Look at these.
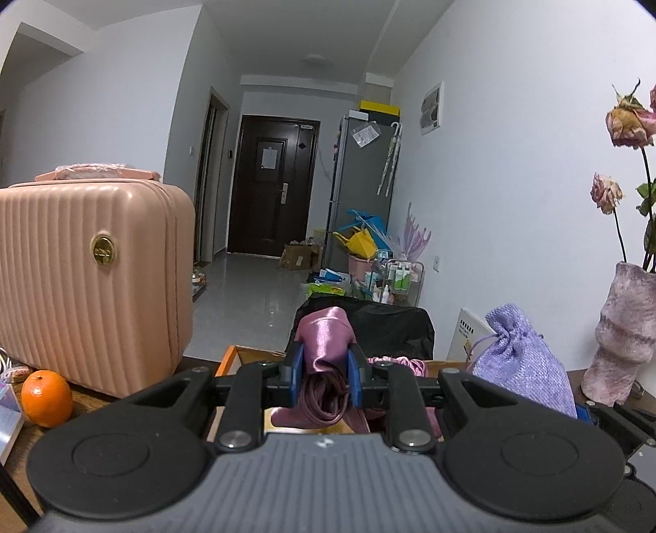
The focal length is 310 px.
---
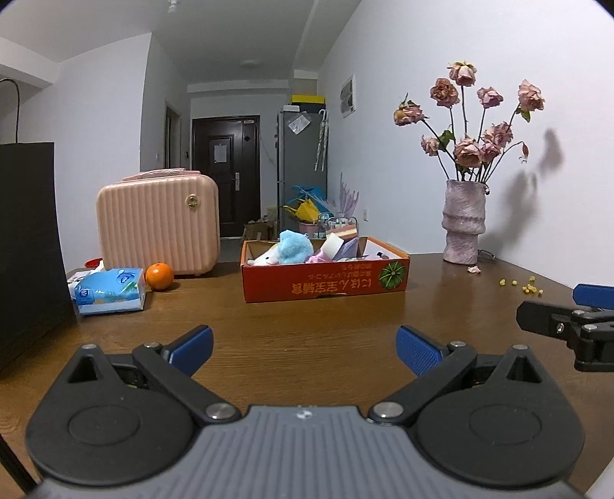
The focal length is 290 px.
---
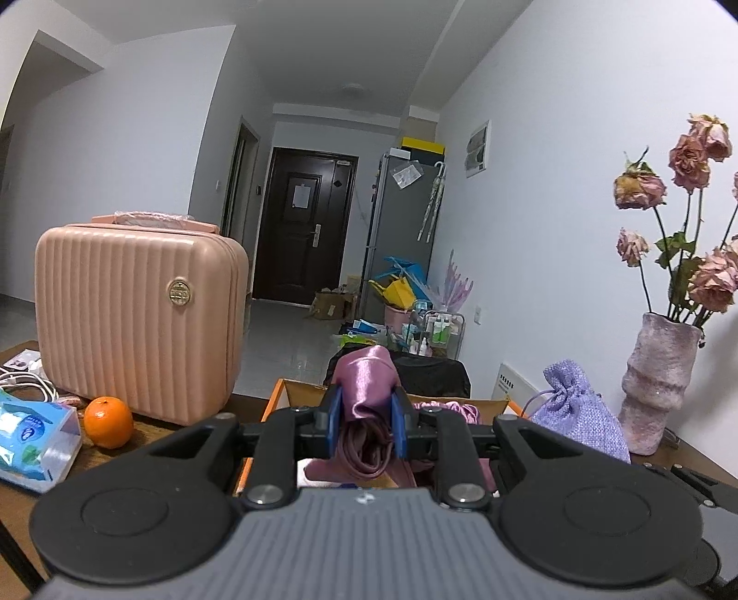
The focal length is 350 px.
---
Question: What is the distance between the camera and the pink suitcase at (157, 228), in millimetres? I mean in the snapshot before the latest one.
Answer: The distance between the camera and the pink suitcase at (157, 228) comes out to 587 mm.

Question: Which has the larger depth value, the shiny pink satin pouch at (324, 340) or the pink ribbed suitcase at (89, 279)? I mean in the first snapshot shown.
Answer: Between the shiny pink satin pouch at (324, 340) and the pink ribbed suitcase at (89, 279), the greater distance from the camera belongs to the pink ribbed suitcase.

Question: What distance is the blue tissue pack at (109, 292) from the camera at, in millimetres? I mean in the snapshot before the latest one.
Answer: The depth of the blue tissue pack at (109, 292) is 420 mm.

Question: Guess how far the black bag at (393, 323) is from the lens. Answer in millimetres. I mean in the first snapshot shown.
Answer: The range from the camera to the black bag at (393, 323) is 1045 mm.

